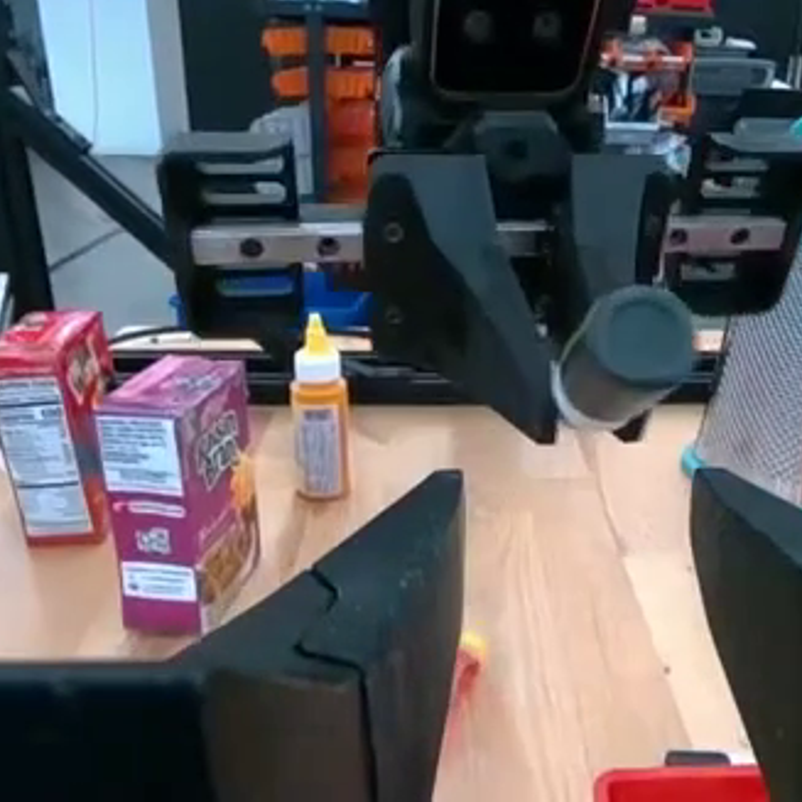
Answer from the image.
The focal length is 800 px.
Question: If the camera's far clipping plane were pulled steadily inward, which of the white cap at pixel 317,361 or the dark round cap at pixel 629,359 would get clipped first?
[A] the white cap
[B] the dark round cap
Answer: A

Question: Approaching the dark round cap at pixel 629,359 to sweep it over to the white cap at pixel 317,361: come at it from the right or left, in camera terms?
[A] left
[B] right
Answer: B

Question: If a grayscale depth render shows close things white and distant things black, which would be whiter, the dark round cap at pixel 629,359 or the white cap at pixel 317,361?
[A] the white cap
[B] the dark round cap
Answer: B

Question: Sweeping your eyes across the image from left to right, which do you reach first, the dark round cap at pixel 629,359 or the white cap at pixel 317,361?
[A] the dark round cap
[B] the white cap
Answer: B

